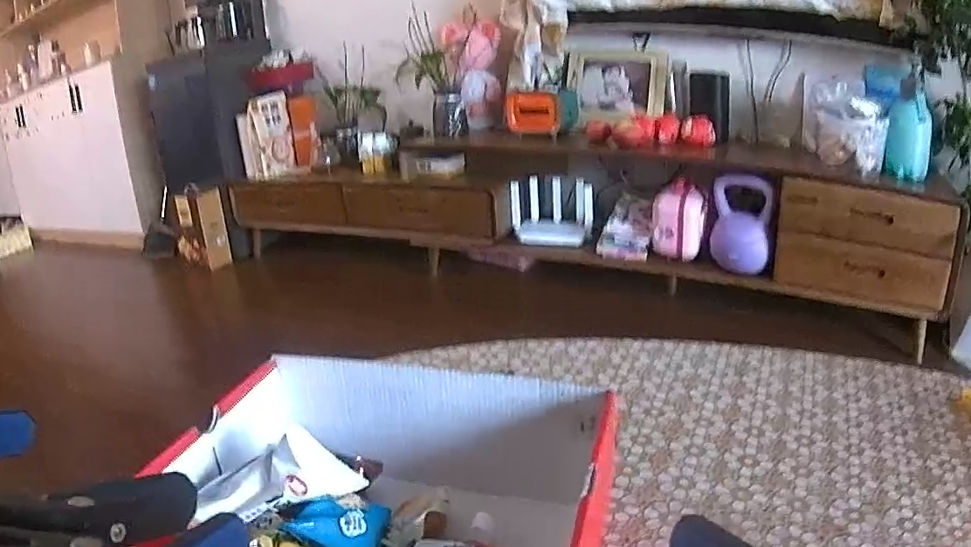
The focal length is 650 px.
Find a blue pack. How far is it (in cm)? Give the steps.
Pixel: (343, 528)
Opposite edges: (289, 511), (379, 541)
Size in the image = sqrt((379 - 289)^2 + (541 - 511)^2) = 95 px
Actual size: about 6.1 cm
Distance from the camera = focal length * actual size / size in the image = 650 * 6.1 / 95 = 41.7 cm
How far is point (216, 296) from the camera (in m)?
2.315
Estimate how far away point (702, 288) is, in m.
1.941
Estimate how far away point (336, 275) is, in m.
2.345
